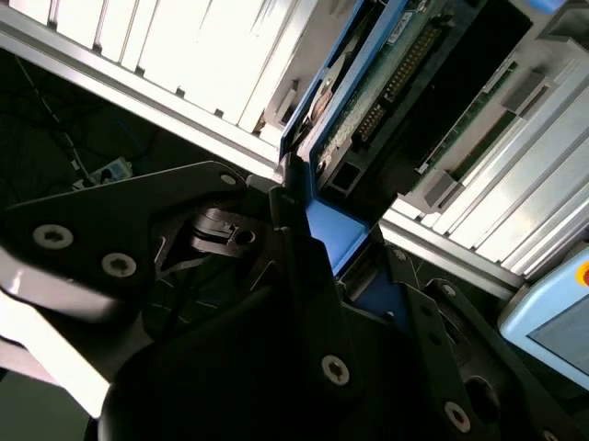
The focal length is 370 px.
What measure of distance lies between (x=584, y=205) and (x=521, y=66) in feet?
0.610

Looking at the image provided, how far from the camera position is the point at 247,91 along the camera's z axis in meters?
0.340

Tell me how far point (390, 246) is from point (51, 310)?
0.101 m

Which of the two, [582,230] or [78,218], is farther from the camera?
[582,230]

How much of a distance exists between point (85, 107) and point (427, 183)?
3.933ft

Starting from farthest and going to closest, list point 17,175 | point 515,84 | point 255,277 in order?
point 17,175 → point 515,84 → point 255,277

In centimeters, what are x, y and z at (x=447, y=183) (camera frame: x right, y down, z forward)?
(15.0, -3.5, 35.3)

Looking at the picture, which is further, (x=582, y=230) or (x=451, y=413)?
(x=582, y=230)

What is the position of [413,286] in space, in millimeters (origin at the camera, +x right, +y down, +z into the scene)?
(37, 21, 113)

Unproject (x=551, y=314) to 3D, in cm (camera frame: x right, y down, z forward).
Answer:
(30.1, 11.2, 42.0)

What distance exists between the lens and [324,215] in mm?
123

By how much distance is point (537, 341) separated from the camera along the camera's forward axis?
44.4cm

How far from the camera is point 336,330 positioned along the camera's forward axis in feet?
0.243

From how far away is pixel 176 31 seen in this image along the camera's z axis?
12.41 inches

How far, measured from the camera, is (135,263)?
2.76 inches

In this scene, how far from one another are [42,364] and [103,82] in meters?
0.338

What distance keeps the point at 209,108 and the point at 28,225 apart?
303 millimetres

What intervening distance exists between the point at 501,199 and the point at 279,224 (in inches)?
14.35

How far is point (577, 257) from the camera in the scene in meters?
0.383

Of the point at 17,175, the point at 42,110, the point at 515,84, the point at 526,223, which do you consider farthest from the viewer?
the point at 17,175

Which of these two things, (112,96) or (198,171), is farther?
(112,96)

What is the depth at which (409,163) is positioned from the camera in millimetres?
119

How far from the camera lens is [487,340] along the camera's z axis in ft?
0.334
